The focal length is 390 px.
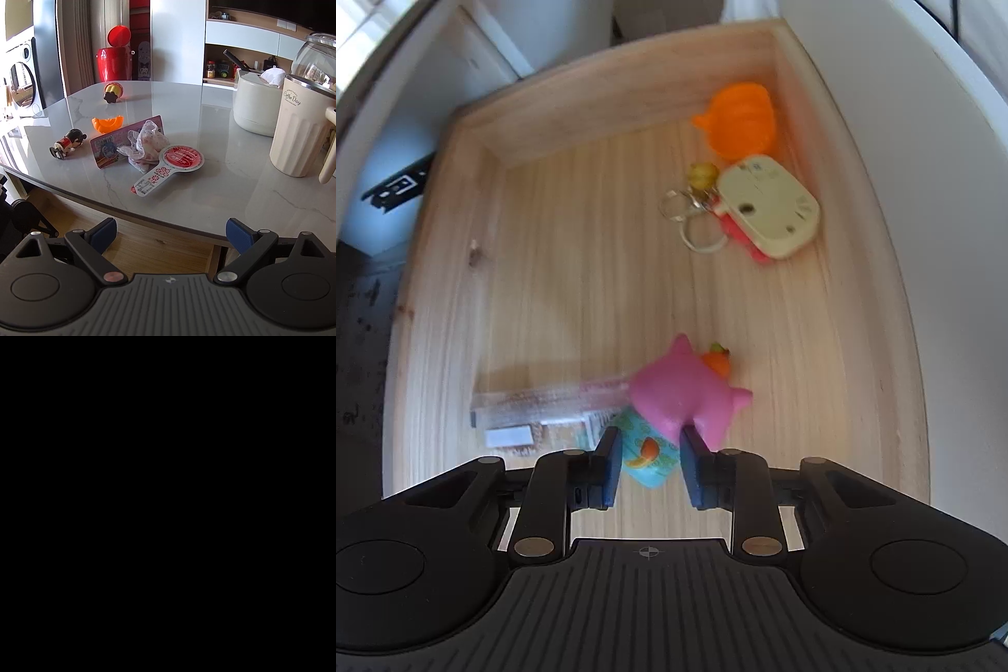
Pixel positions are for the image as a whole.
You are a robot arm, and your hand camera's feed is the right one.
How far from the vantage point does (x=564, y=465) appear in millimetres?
89

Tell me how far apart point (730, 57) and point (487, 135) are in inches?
6.79

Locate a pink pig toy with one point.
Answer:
(677, 393)

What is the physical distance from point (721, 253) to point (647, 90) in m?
0.12

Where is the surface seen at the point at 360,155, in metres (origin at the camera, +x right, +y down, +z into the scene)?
(-0.105, -0.063, 0.089)

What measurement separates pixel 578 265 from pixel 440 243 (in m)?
0.09

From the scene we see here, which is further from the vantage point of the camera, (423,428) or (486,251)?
(486,251)

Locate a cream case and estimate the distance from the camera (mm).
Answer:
(770,206), 182 mm

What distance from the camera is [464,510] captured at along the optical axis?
0.06 metres

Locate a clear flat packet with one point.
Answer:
(542, 408)

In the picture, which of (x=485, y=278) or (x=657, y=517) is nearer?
(x=657, y=517)

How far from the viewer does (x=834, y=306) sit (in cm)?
18.5

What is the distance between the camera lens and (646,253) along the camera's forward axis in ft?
0.71

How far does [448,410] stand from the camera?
0.20 meters

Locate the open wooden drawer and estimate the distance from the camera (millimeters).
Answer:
[625,114], 227 millimeters

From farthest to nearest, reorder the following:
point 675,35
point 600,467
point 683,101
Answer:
point 683,101 → point 675,35 → point 600,467

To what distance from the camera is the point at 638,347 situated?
0.666ft

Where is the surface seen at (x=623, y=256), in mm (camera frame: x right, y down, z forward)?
(-27, -46, 218)

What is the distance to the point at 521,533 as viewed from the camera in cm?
6.2

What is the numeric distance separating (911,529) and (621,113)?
26.2 cm

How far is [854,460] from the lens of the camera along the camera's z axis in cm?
16.6
